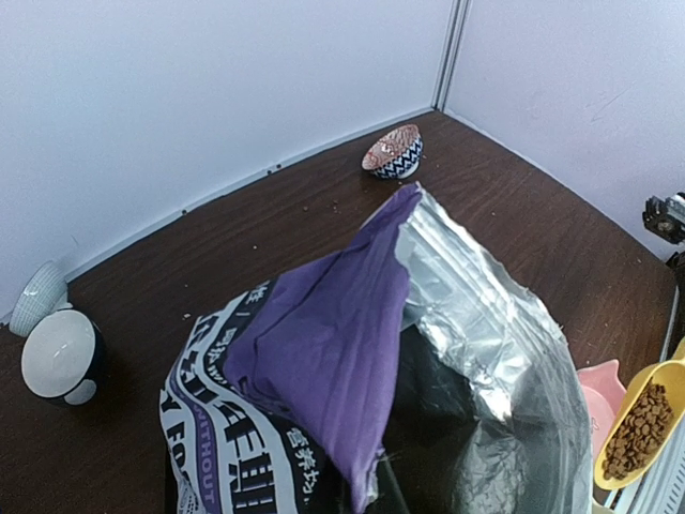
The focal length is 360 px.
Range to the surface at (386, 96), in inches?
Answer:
29.4
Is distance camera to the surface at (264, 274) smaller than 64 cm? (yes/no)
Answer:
yes
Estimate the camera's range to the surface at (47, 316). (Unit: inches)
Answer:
12.7
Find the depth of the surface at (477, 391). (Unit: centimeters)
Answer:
16.9
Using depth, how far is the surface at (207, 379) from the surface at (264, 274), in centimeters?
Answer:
35.9
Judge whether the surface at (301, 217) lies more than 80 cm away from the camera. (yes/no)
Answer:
no
